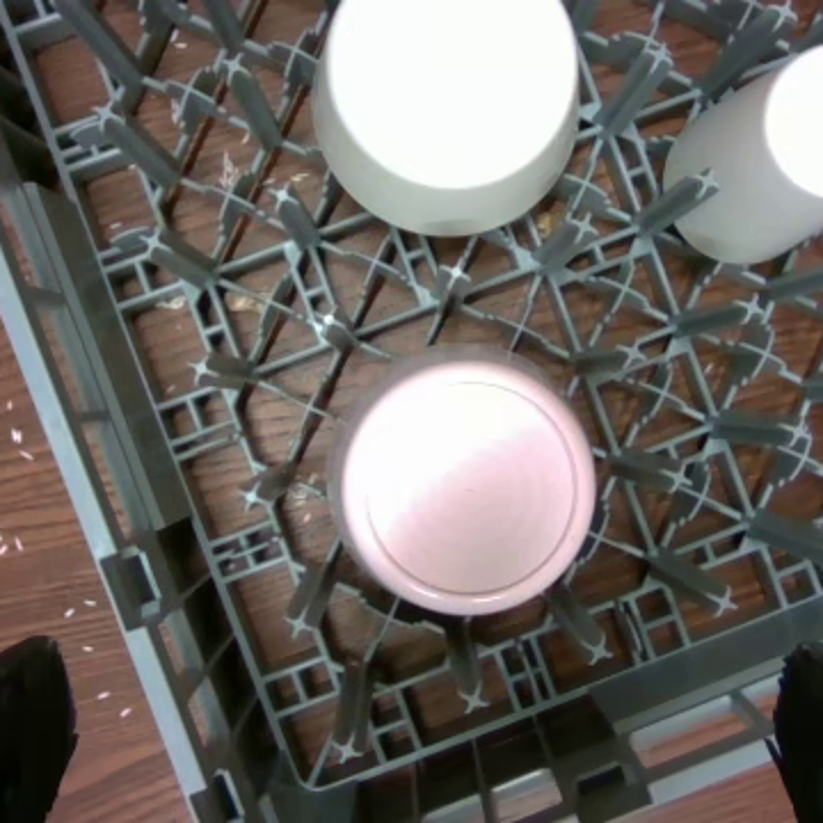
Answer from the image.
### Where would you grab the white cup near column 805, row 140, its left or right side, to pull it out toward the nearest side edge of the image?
right

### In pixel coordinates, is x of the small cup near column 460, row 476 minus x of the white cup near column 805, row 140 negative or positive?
negative

